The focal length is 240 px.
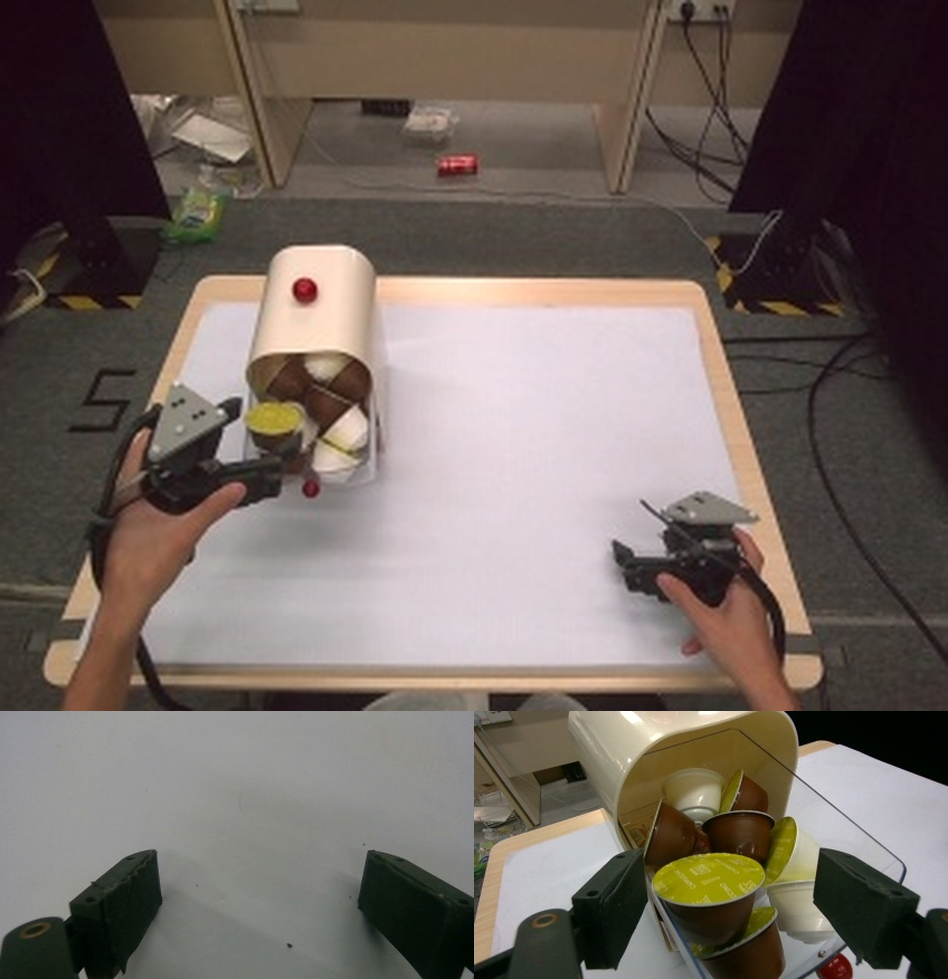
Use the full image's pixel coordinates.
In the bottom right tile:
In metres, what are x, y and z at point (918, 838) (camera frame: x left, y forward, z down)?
(-0.300, 0.349, -0.009)

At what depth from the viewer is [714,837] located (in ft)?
0.54

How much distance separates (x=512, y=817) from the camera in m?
1.51

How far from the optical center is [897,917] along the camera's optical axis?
0.06 meters

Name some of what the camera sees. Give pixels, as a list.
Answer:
- clear lid (831, 845)

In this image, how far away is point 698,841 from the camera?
0.549ft

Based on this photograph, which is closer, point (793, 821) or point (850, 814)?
point (793, 821)

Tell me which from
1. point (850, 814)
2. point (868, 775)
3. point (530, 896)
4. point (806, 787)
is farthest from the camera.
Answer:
point (868, 775)

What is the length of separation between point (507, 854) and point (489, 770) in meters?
1.29

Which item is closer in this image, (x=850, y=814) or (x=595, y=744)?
(x=595, y=744)

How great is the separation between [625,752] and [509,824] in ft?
6.04

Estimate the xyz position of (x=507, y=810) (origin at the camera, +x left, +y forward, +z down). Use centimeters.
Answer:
(128.2, 151.9, -22.4)

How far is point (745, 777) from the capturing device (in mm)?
175

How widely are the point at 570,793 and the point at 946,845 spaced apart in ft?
6.62

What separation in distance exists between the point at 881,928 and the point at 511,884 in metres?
0.41

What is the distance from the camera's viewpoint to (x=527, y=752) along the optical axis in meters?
1.28

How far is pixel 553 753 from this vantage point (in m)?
1.33

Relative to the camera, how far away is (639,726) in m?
0.12
